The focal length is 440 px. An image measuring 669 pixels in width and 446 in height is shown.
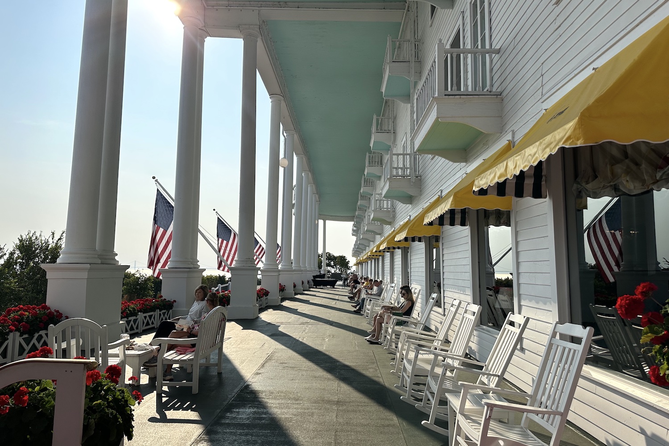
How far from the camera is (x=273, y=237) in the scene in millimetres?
16797

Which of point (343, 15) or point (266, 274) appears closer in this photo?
point (343, 15)

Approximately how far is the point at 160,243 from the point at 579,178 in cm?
1007

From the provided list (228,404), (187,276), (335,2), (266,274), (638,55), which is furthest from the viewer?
(266,274)

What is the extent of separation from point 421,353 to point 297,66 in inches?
566

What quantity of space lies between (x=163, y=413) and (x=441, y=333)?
3392 mm

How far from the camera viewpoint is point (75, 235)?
21.7 ft

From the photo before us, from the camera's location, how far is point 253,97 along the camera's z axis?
1311cm

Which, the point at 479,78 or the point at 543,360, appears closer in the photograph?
the point at 543,360

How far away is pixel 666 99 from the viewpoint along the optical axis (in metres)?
2.54

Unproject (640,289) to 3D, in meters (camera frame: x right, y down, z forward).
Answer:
(1.77, 0.38, 2.55)

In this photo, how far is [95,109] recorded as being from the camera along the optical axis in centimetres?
680

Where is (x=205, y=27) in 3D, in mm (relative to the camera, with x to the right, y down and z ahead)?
(-3778, -5729, 12953)

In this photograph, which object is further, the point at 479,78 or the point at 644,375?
the point at 479,78

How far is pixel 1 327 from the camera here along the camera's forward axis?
18.4 ft

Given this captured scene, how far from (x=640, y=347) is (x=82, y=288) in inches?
264

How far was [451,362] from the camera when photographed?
5457 millimetres

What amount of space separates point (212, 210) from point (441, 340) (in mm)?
14979

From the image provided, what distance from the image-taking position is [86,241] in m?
6.66

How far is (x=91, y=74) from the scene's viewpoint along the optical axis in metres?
6.81

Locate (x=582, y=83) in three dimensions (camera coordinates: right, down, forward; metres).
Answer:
(2.05, -1.15, 3.65)

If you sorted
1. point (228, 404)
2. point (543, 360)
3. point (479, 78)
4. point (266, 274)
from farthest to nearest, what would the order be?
point (266, 274) > point (479, 78) > point (228, 404) > point (543, 360)

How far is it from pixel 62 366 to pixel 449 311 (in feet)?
16.1
